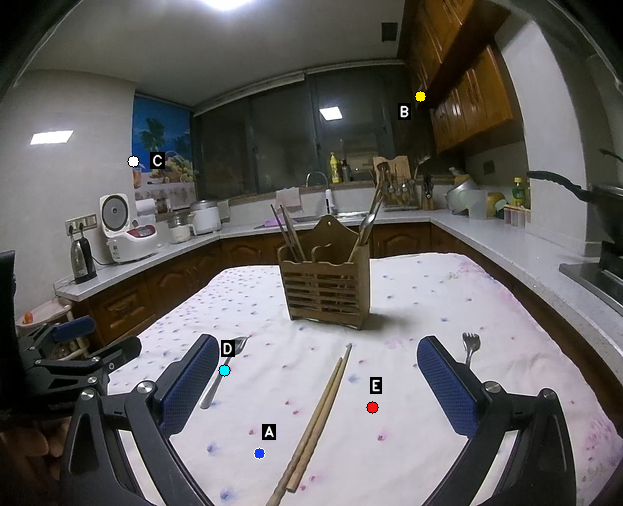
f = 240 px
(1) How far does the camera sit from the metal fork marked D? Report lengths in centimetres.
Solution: 31.1cm
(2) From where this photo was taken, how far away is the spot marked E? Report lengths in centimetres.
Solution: 22.5cm
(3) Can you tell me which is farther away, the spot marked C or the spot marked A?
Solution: The spot marked C
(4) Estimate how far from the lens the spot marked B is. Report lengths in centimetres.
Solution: 136.4cm
